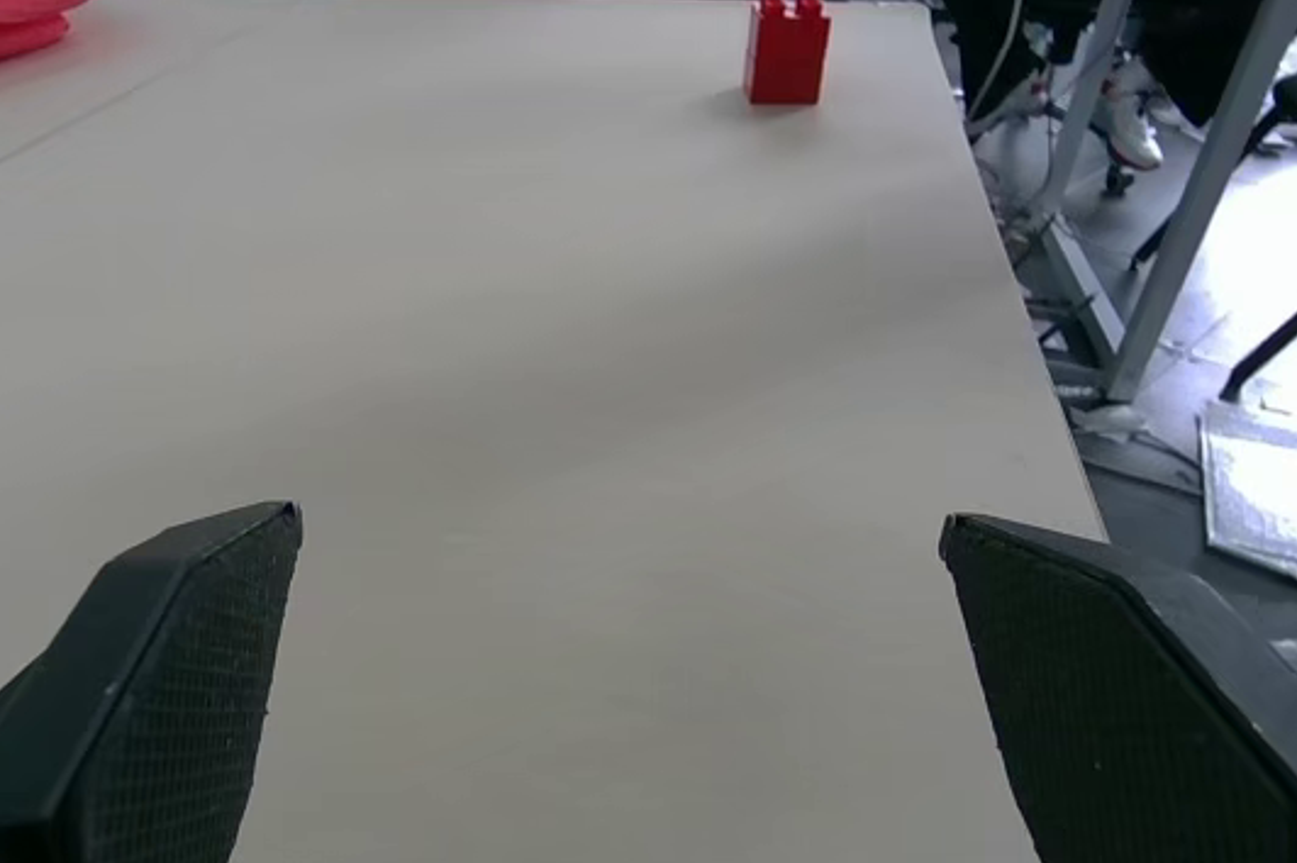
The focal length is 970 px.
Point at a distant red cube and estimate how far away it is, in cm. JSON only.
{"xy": [788, 49], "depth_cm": 45.0}
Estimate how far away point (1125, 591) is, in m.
0.074
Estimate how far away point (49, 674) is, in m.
0.064
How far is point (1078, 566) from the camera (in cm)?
7.8
